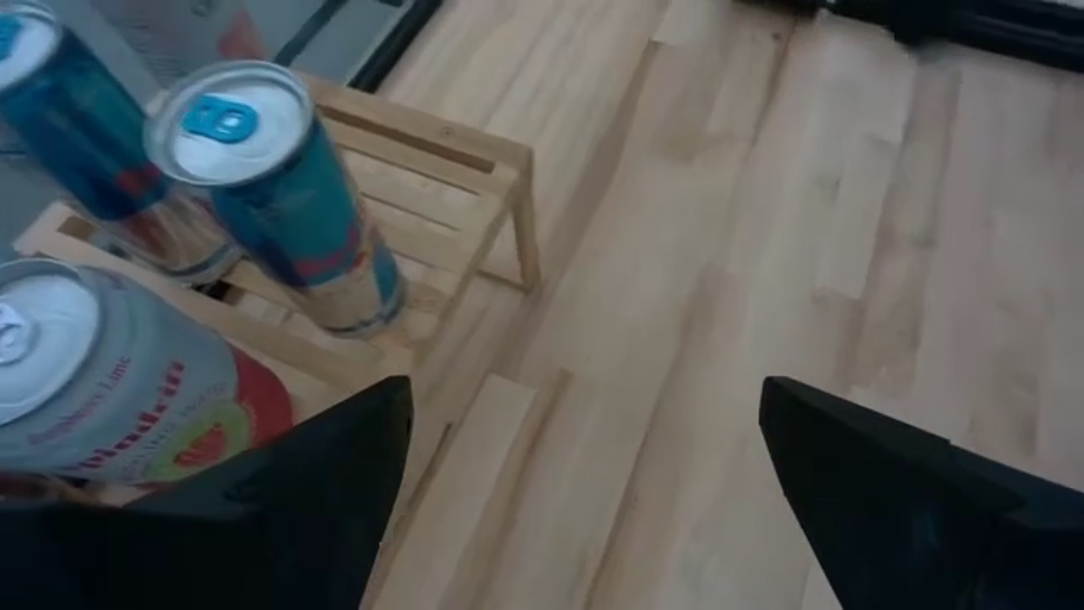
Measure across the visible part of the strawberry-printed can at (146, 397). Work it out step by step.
Real size ≈ 7.0 cm
Edge pixels: (146, 288), (146, 482)
Size in the image = 482 − 288 = 194 px
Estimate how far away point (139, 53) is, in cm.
25.6
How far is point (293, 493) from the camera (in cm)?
6.5
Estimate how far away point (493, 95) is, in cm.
58.0
